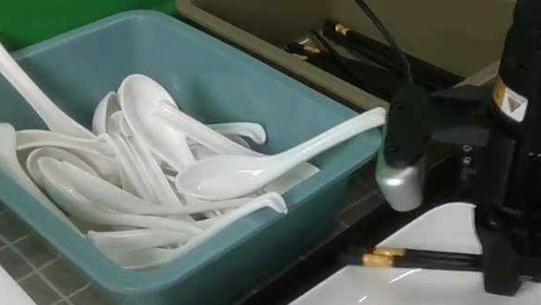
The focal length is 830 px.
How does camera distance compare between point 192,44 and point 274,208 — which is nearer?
point 274,208

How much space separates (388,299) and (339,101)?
0.538 ft

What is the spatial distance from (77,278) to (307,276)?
0.556 feet

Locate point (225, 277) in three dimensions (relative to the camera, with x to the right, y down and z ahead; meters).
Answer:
(-0.029, 0.082, 0.541)

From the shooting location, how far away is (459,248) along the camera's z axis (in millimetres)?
588

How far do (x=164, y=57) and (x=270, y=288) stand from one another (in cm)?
26.9

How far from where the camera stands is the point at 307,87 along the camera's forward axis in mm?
647

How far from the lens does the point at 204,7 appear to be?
798mm

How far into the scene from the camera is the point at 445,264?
0.55m

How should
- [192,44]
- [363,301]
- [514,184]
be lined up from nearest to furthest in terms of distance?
[514,184] < [363,301] < [192,44]

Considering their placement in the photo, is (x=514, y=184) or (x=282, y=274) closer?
(x=514, y=184)

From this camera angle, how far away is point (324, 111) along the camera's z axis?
2.060 ft

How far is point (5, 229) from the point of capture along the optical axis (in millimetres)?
673

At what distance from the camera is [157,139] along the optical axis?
2.111 feet

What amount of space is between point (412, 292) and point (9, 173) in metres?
0.30

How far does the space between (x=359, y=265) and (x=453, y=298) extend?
69mm

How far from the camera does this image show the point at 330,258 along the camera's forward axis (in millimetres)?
603

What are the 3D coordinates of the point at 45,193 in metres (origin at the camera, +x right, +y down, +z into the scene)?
(-0.160, 0.030, 0.610)

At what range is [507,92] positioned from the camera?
45.4 cm

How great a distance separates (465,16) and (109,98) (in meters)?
0.34

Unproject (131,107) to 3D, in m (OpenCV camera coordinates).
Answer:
(-0.107, -0.034, 0.659)

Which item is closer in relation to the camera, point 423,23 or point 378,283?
point 378,283

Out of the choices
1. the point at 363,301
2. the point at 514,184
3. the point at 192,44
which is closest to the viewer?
the point at 514,184
